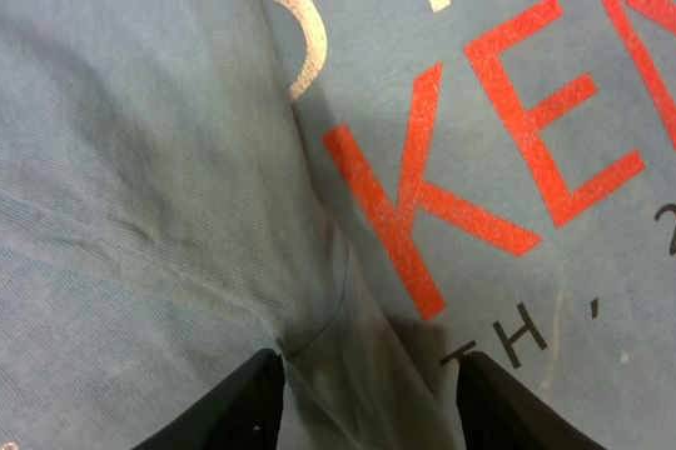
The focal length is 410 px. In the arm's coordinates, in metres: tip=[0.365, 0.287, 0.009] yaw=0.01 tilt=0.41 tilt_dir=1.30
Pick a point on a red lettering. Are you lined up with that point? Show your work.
Red lettering: pixel (525, 123)
Spot straight below the gripper: (363, 355)
Error right in the picture ≈ 0.045 m
Error up in the picture ≈ 0.063 m
Picture right, in the arm's axes = (cos(yaw), sin(yaw)) = (cos(0.01), sin(0.01)) = (1.000, 0.010)
Picture up, in the arm's axes = (-sin(yaw), cos(yaw)) = (-0.010, 1.000)
Move = error right × picture right + error up × picture up = 0.045 × (1.000, 0.010) + 0.063 × (-0.010, 1.000) = (0.044, 0.063) m
New position = tip + move = (0.365, 0.287) + (0.044, 0.063) = (0.409, 0.350) m
Length of the move = √(0.044² + 0.063²) = 0.077 m
Lined up (within 0.02 m)? 0.077 ≥ 0.02, so no
